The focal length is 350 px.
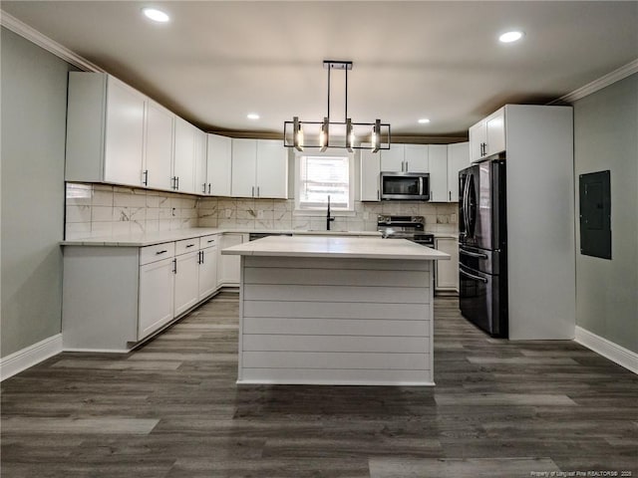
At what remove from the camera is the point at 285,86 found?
11.1 ft

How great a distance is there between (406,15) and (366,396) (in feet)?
7.94

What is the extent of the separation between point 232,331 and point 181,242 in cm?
108

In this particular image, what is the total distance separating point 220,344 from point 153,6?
257cm

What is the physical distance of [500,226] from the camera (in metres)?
3.34

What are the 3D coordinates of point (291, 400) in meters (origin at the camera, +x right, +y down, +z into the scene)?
(-0.17, 1.00, 2.15)

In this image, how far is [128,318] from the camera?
112 inches

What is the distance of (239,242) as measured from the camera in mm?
5055

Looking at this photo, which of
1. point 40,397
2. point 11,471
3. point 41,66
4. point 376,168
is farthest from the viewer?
point 376,168

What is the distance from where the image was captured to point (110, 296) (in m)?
2.83

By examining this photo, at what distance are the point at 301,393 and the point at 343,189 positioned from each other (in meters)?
3.85

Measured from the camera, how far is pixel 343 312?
2.38 m

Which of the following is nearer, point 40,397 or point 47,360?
point 40,397

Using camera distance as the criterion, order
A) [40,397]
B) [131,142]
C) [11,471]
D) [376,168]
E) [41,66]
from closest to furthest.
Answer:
1. [11,471]
2. [40,397]
3. [41,66]
4. [131,142]
5. [376,168]

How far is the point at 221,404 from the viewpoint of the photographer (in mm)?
2098

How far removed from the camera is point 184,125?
14.1 feet

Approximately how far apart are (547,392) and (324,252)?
174 cm

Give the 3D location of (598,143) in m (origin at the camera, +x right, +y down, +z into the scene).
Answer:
(2.47, -0.84, 3.06)

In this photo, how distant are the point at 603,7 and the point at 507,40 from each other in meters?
0.53

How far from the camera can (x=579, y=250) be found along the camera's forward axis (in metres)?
3.29

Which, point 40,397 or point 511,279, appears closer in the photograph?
point 40,397

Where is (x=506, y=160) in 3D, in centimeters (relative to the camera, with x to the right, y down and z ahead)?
(182, -76, 336)

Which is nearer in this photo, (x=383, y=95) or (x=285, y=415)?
(x=285, y=415)
